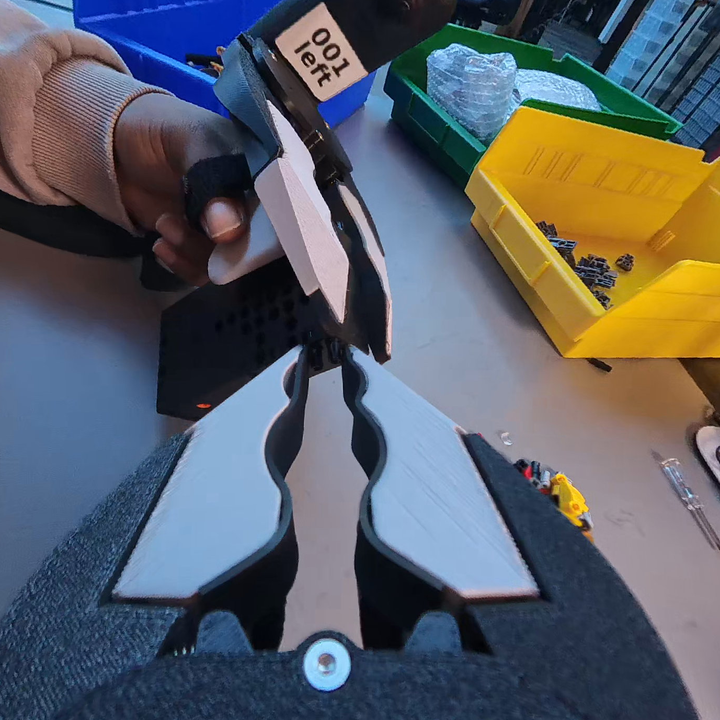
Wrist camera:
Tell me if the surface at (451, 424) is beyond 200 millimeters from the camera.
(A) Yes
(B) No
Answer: (B)
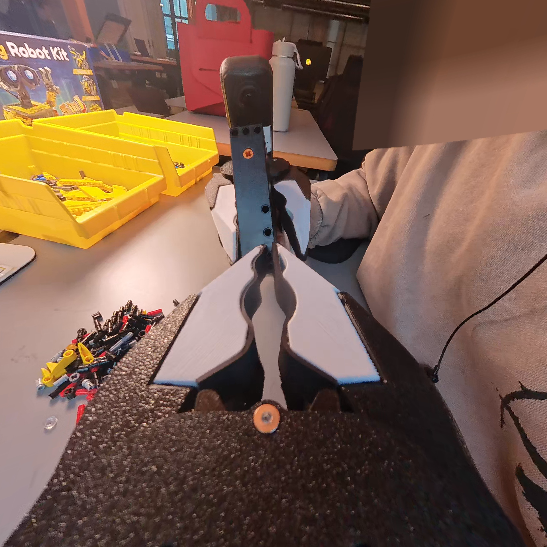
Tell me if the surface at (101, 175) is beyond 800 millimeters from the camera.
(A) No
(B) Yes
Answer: (A)
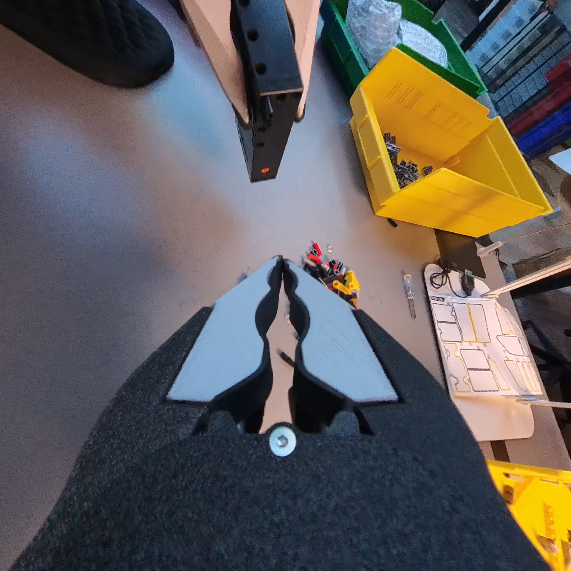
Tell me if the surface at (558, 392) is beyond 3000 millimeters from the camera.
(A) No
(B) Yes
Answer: (A)
